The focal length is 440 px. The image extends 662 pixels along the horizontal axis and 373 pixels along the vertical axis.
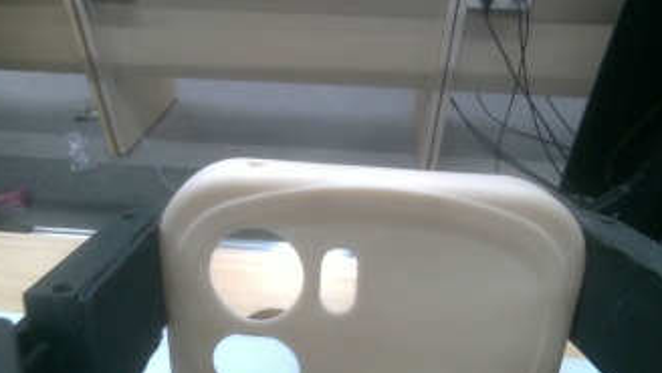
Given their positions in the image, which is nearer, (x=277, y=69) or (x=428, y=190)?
(x=428, y=190)

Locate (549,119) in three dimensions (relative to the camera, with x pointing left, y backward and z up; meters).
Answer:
(-0.825, -1.676, 0.251)

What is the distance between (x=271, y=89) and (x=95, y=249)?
7.436 feet

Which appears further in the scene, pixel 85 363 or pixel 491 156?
pixel 491 156

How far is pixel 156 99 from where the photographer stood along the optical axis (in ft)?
6.282

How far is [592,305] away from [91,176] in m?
1.763

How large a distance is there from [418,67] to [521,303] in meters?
1.465

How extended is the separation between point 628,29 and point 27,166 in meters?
1.940

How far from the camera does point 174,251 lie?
84mm

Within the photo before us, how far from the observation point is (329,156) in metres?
1.741

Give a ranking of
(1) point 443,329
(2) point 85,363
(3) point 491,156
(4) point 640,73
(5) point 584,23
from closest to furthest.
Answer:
(2) point 85,363 → (1) point 443,329 → (4) point 640,73 → (5) point 584,23 → (3) point 491,156

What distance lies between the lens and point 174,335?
0.089m

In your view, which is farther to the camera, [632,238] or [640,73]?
[640,73]

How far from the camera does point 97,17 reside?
1.412 metres

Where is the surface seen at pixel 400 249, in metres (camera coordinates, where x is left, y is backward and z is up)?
(-0.013, -0.082, -0.012)

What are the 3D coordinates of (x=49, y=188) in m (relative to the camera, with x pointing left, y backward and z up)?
(0.998, -1.514, -0.007)

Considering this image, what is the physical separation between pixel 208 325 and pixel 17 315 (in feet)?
0.945

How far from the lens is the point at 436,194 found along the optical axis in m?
0.079

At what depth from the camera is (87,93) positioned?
2.154 m

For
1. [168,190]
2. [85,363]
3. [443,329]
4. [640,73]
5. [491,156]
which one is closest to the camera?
[85,363]

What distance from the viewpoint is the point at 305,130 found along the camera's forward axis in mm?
1921

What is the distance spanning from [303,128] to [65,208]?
0.974 meters

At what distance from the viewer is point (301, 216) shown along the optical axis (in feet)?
0.265
